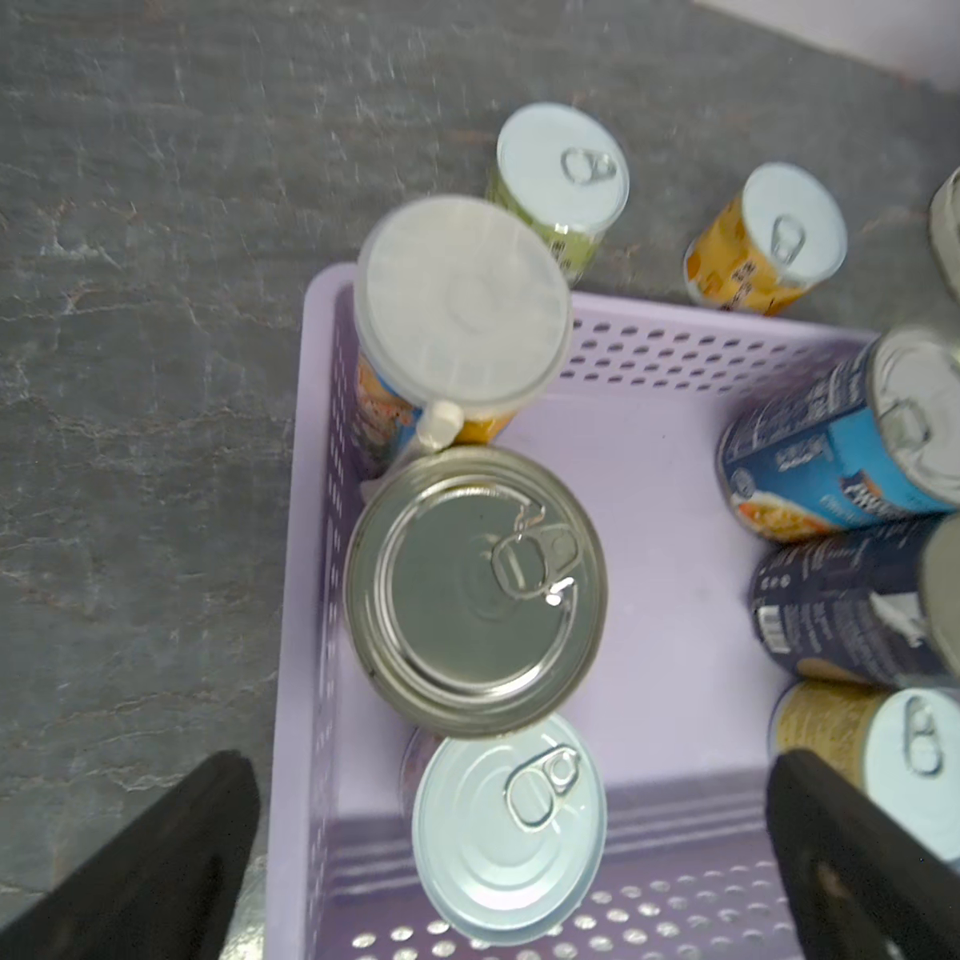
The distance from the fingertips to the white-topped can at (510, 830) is 13 cm.
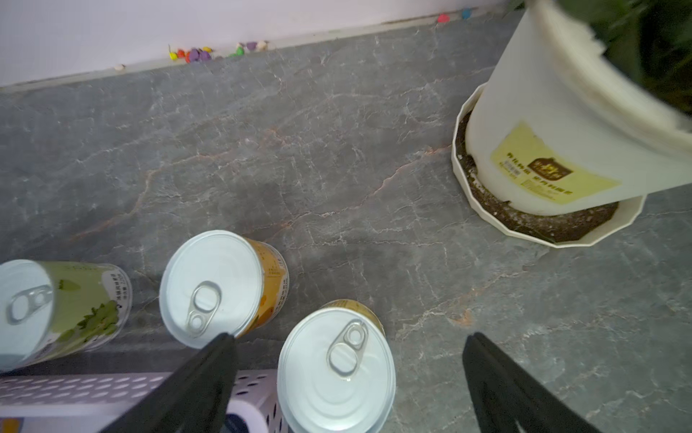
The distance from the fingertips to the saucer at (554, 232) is 22 cm.
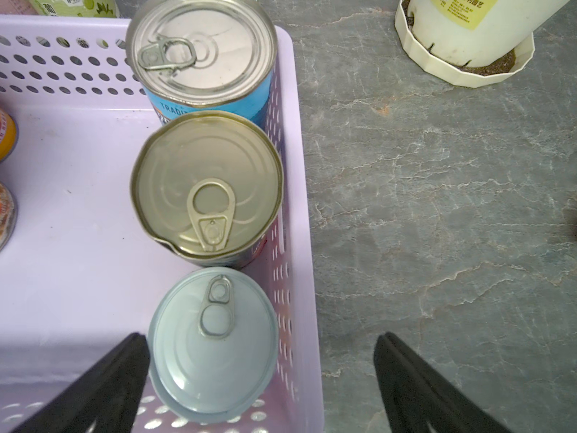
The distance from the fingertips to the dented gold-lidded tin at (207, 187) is 7 cm.
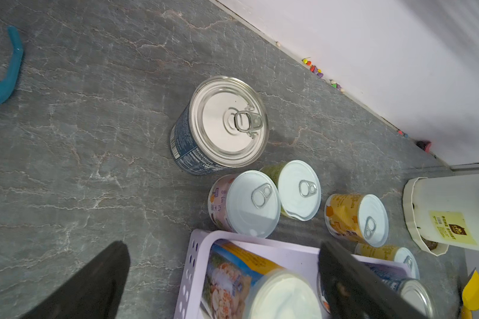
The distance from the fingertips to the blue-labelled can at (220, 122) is 11 cm.
